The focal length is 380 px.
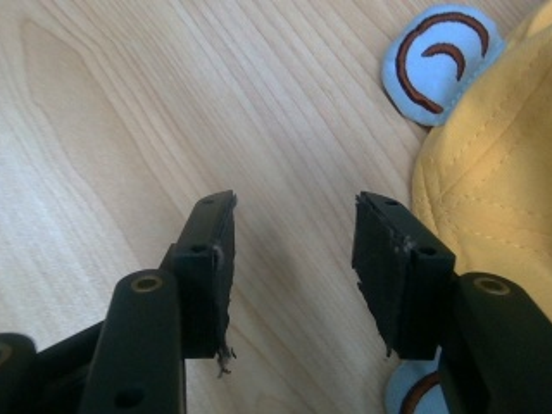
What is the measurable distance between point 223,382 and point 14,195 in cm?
9.4

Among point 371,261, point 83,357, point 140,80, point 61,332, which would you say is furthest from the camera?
point 140,80

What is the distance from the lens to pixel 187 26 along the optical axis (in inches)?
5.79

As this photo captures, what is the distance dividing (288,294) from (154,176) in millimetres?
63

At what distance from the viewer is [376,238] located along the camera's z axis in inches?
3.49

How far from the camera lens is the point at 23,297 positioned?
0.117 m

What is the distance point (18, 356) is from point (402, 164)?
0.135 metres

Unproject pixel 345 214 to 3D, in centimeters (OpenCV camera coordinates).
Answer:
(2.6, 0.3, 14.0)

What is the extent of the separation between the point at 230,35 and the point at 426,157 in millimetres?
91

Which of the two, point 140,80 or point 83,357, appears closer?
point 83,357

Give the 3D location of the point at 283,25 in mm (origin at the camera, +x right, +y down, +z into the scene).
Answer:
(3, -75, 154)

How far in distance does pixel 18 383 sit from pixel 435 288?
0.233 ft

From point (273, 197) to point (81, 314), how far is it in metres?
0.075

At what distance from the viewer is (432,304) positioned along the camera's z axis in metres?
0.075

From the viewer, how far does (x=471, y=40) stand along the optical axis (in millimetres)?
146

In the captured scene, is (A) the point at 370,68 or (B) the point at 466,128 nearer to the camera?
(B) the point at 466,128

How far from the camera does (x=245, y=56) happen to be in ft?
0.486

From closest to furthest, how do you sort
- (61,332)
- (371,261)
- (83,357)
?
(83,357) < (371,261) < (61,332)

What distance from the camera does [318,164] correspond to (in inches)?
5.63

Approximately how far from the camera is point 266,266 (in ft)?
0.432

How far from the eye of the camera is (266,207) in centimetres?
13.6

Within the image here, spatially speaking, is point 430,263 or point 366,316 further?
point 366,316

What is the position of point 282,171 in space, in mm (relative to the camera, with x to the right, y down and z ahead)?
(2, -13, 140)
